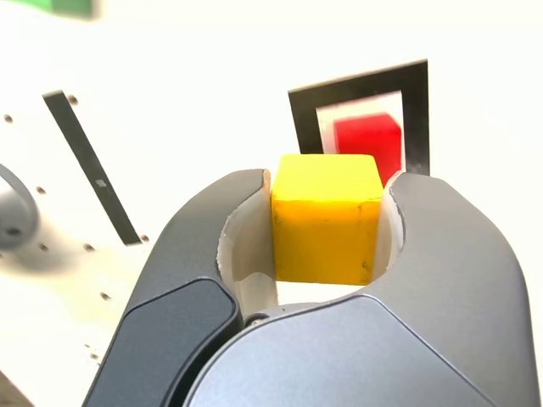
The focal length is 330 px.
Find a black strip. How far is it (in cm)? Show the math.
Pixel: (57, 102)
Edges: (52, 93), (134, 242)
Size in the image = sqrt((134 - 52)^2 + (242 - 93)^2) = 170 px
Actual size ≈ 14.6 cm
Depth = focal length * actual size / size in the image = 330 * 14.6 / 170 = 28.3 cm
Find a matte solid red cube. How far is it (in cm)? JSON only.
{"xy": [374, 135], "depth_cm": 22.4}
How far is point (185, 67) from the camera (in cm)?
24.1
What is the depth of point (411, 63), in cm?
22.6
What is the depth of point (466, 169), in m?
0.258
